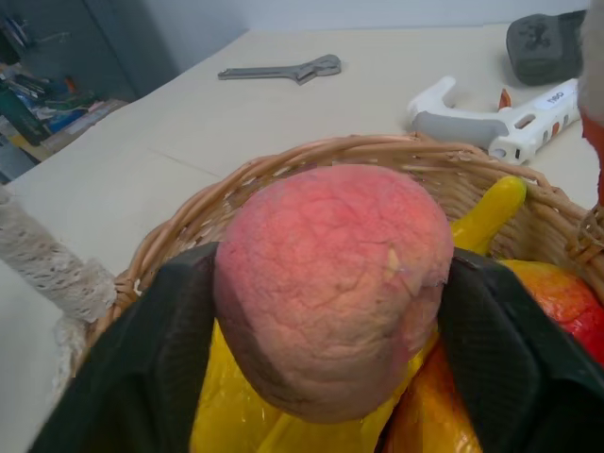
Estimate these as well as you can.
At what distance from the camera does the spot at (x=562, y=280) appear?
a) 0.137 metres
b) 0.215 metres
a
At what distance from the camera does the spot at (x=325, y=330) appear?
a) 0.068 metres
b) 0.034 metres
a
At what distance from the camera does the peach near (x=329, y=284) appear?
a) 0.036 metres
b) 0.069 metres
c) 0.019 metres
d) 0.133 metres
b
